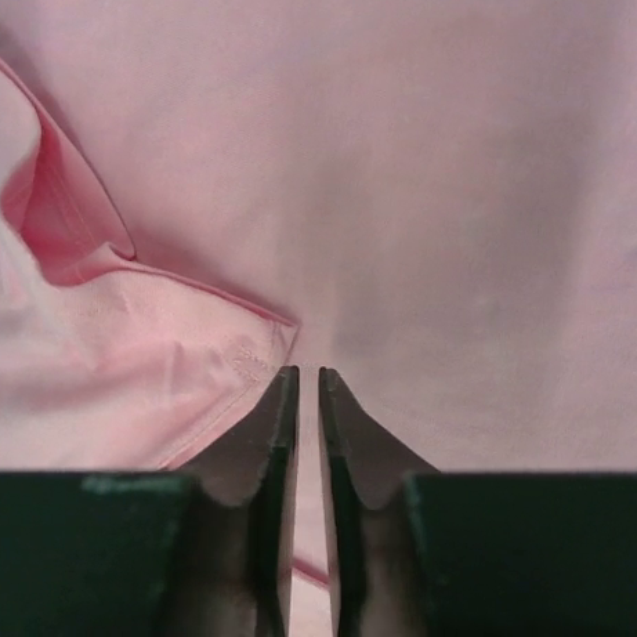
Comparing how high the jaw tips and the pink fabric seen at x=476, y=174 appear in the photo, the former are lower.
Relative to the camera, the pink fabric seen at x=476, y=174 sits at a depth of 14.4cm.
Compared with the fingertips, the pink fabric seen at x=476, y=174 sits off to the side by 4.5cm right.
